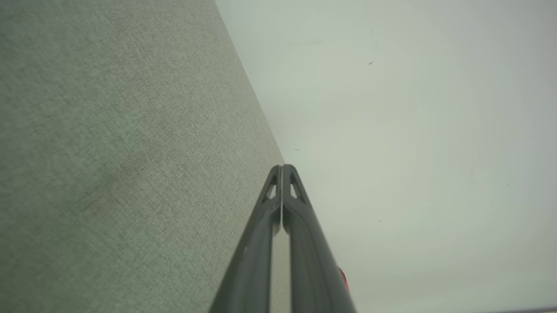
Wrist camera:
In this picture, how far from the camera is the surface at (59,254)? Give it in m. roughly 0.11 m
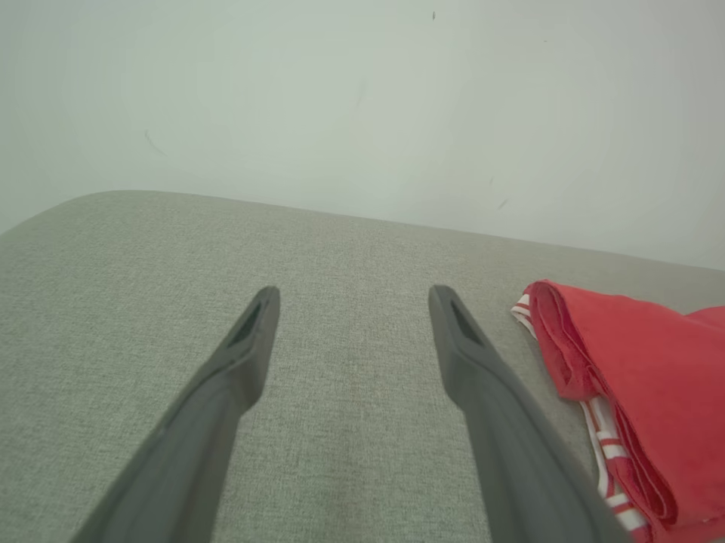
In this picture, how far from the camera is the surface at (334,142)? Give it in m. roughly 0.58 m
